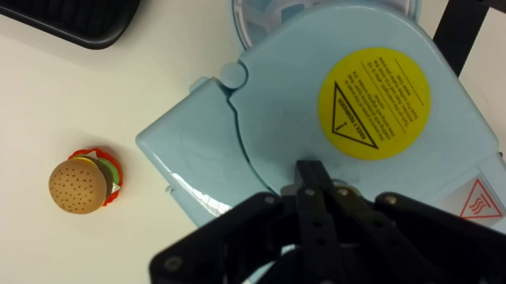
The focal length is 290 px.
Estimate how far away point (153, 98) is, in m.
0.377
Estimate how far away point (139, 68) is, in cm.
36.9
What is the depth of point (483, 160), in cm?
17.7
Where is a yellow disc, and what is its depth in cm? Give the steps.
Pixel: (374, 103)
Edge pixels: (318, 103), (430, 103)
Size in the image = 430 - 318 = 112 px
Physical size ≈ 6.6 cm
Depth = focal length × physical size / size in the image = 290 × 6.6 / 112 = 17.1 cm
